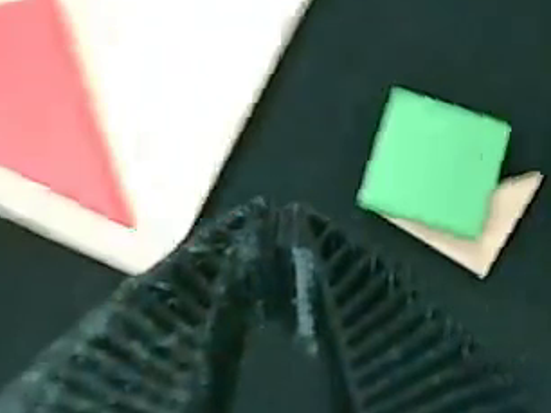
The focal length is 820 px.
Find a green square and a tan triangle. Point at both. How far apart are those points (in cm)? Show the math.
Green square: at (436, 154), depth ≈ 22.3 cm
Tan triangle: at (476, 253), depth ≈ 23.8 cm
Difference across the image ≈ 3.2 cm
Depth difference = 23.8 − 22.3 = 1.5 cm
Distance = √(difference across the image² + depth difference²) = √(3.2² + 1.5²) = 3.5 cm
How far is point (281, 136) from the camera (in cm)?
23.2
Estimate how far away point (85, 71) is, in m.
0.223
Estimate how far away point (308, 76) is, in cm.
23.3
